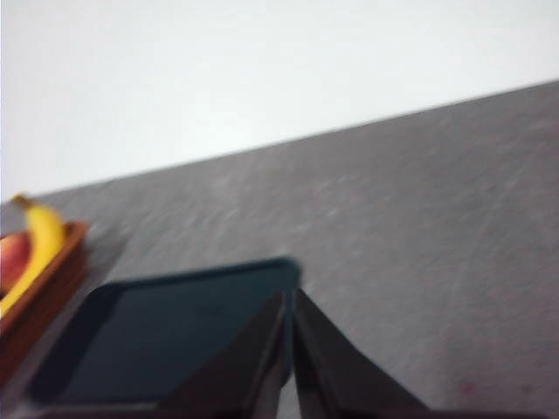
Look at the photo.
vertical offset of the dark tray near (166, 340) from the tool axis in the gripper frame?
Answer: down 0.193 m
Give the depth of the dark tray near (166, 340) relative to the camera.
Answer: about 0.394 m
Where does the dark tray near (166, 340) sit laterally compared with the fingertips?
Answer: left 0.120 m
